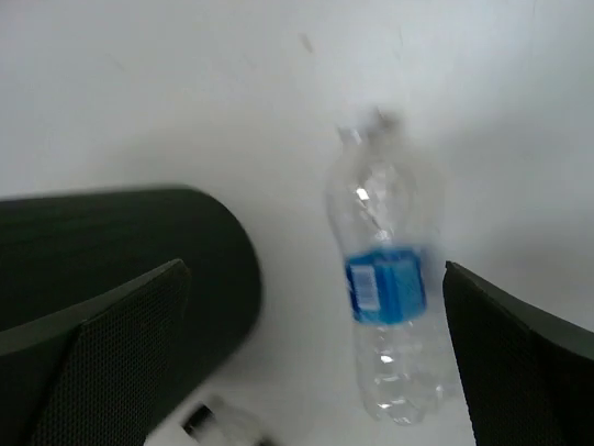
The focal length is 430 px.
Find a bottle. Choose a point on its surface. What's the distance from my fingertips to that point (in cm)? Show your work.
Where the fingertips would meet: at (314, 269), depth ≈ 14.9 cm
Bottle: at (384, 196), depth ≈ 34.8 cm
Forward = object depth − fingertip depth = 34.8 − 14.9 = 19.9 cm
Right of the fingertips ≈ 4.8 cm
Down from the fingertips ≈ -3.7 cm
Total distance = √(forward² + right² + down²) = √(19.9² + 4.8² + (-3.7)²) = 20.8 cm
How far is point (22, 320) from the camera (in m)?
0.209
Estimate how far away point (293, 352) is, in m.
0.413
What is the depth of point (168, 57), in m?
0.404
